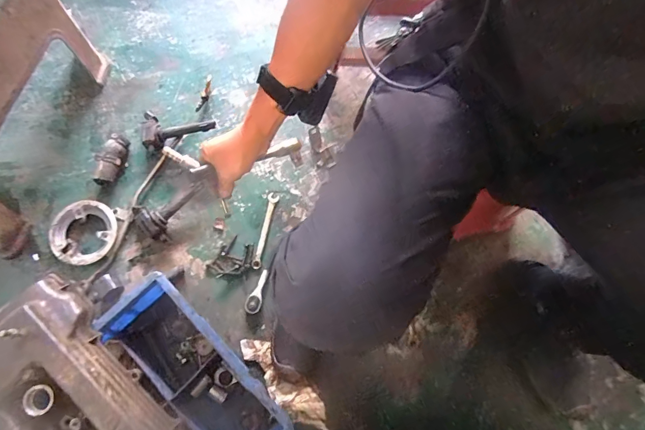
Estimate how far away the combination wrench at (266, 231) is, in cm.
74.5
